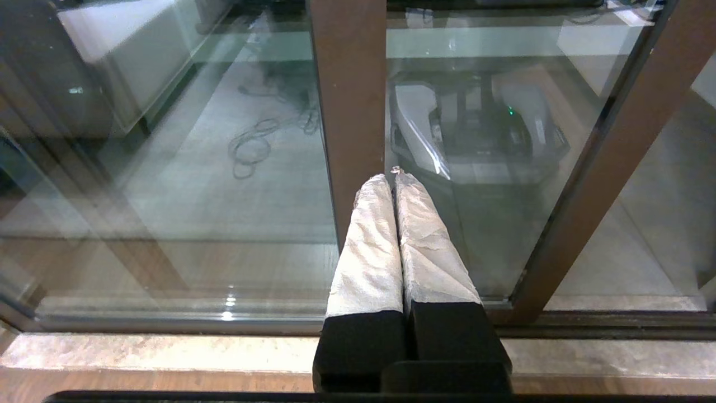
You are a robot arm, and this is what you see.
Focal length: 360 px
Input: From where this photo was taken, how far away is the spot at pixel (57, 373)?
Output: It's about 99.0 cm away.
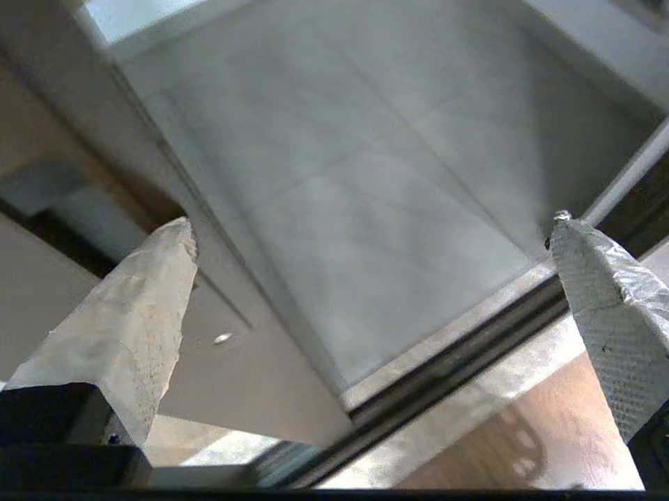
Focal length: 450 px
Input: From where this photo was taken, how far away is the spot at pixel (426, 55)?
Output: It's about 146.5 cm away.
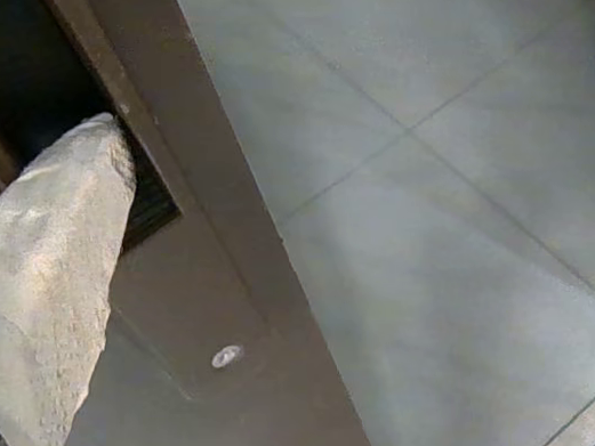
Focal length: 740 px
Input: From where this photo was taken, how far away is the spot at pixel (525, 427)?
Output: It's about 109.7 cm away.
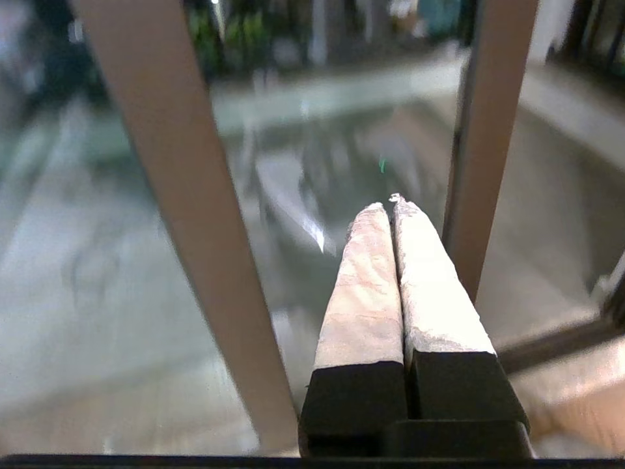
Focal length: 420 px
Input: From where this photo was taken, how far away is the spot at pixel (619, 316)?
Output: It's about 113.0 cm away.
